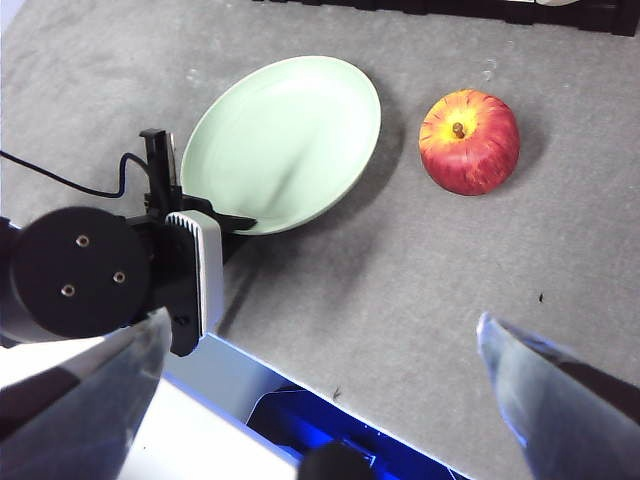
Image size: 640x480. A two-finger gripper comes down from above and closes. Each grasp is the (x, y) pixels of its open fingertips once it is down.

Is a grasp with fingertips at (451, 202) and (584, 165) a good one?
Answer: No

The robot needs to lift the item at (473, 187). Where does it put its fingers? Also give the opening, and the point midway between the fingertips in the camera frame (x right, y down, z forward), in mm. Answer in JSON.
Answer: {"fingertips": [[408, 162], [533, 136]], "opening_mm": 89, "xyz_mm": [104, -65, 333]}

